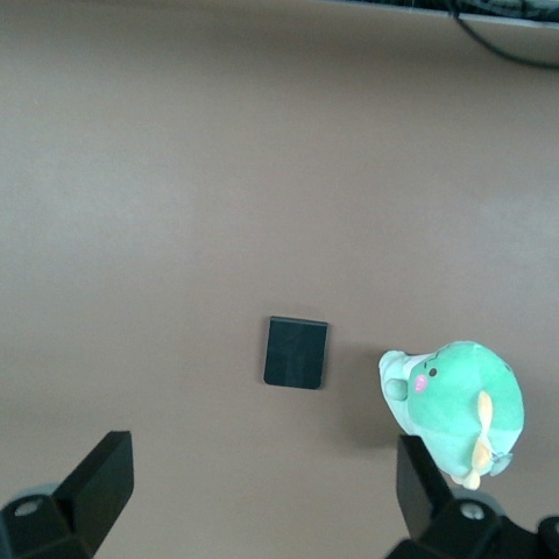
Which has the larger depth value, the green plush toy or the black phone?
black phone
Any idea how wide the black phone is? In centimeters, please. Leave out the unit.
7.5
